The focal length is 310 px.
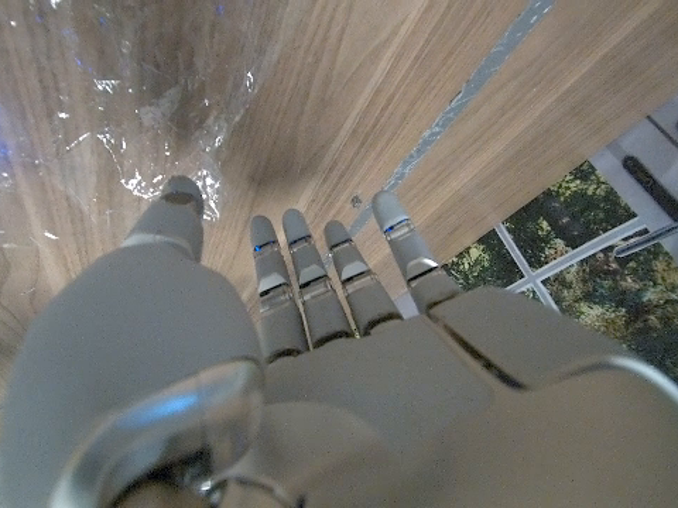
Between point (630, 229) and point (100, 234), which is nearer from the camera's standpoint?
point (100, 234)

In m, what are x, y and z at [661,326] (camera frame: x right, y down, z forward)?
(0.314, 0.067, 0.365)

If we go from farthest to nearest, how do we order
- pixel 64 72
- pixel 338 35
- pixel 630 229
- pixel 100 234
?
1. pixel 630 229
2. pixel 100 234
3. pixel 338 35
4. pixel 64 72

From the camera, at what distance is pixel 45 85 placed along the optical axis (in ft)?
0.376

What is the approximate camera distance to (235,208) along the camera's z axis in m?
0.226

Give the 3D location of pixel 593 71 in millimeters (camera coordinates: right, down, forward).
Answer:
(187, -126, 272)

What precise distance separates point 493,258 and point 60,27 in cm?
51.2

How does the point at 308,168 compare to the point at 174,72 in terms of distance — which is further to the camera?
the point at 308,168

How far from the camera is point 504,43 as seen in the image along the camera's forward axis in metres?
0.208

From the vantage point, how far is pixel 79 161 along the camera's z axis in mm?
146

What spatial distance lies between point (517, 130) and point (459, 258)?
0.865 ft

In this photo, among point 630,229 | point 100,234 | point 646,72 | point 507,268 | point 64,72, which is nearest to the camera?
point 64,72

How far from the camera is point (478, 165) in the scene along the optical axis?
321 mm

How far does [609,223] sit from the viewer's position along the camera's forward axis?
39.4 centimetres

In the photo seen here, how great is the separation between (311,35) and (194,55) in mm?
55

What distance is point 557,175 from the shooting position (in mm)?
414

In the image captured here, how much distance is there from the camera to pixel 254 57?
0.146 m

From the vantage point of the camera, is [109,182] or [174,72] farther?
[109,182]

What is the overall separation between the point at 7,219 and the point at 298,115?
0.578 feet

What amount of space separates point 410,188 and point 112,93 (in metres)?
0.241

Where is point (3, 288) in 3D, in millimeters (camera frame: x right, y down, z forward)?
(-241, 23, 191)

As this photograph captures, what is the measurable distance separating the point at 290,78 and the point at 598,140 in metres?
0.363

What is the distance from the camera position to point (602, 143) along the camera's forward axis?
0.387 meters
